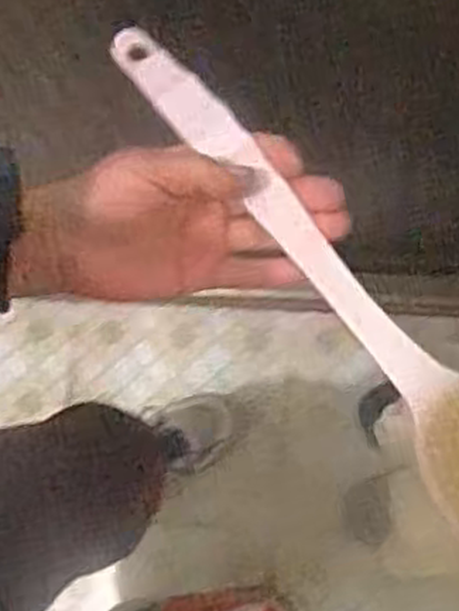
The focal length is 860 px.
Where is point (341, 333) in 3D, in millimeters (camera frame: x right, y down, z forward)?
(157, 40, 1208)

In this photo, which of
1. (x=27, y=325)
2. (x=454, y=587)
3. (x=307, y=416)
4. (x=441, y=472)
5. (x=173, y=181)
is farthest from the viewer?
(x=27, y=325)

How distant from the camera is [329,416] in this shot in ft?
3.939

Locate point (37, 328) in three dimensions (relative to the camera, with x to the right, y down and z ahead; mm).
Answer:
(-278, 34, 1327)

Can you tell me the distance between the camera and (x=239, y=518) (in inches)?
47.39

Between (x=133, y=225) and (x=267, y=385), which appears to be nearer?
(x=133, y=225)

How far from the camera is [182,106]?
44.9 centimetres

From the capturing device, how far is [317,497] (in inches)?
46.54

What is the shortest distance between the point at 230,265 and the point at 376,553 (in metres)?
0.804

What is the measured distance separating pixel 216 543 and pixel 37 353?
391mm

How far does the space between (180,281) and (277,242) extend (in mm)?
52

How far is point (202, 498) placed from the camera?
4.009 ft

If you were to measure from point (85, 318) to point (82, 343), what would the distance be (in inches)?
1.52

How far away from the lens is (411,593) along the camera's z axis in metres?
1.114

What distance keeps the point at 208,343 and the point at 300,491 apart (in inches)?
9.77

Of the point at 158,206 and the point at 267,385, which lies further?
the point at 267,385

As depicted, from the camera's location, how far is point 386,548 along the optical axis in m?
1.137

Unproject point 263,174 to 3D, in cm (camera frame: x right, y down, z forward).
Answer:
(1.7, -6.4, 42.6)

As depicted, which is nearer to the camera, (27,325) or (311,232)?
(311,232)

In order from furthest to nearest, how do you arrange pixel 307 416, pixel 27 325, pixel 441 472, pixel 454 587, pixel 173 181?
pixel 27 325 → pixel 307 416 → pixel 454 587 → pixel 173 181 → pixel 441 472

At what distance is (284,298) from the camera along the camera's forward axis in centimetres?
123.1

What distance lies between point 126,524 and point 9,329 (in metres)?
0.603

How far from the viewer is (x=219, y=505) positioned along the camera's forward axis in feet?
3.993
